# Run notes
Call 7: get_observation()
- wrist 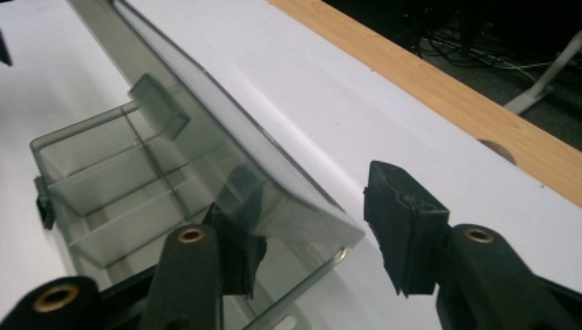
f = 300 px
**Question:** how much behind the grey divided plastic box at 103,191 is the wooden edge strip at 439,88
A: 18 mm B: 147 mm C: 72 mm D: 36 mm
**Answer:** B: 147 mm

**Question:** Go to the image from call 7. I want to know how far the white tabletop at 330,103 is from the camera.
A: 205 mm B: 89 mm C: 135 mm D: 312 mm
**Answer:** D: 312 mm

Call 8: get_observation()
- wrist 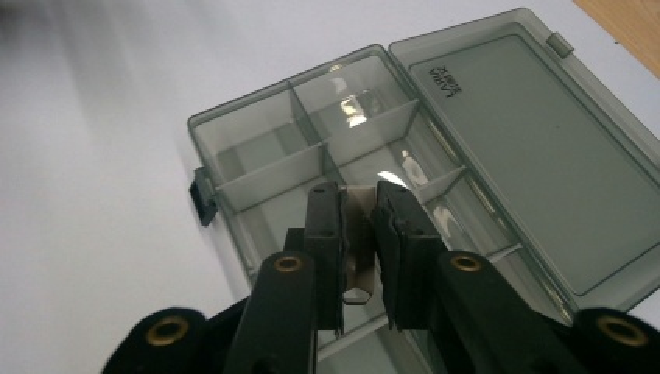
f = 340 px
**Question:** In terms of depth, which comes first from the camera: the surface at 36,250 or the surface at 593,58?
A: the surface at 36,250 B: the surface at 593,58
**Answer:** A: the surface at 36,250

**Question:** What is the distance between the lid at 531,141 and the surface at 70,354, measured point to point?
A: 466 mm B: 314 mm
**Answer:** B: 314 mm

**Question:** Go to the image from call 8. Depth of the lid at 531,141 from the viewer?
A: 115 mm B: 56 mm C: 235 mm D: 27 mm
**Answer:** C: 235 mm

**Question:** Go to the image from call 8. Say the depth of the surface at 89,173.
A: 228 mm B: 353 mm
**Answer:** A: 228 mm

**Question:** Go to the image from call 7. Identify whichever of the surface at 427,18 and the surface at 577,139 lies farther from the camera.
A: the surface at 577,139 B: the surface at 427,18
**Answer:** B: the surface at 427,18

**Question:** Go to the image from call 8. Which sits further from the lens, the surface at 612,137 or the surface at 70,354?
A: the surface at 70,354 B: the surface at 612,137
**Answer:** B: the surface at 612,137

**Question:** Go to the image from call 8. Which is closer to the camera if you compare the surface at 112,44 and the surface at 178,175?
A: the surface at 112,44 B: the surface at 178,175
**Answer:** B: the surface at 178,175

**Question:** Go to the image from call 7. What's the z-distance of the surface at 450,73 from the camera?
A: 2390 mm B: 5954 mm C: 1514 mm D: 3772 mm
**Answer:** C: 1514 mm

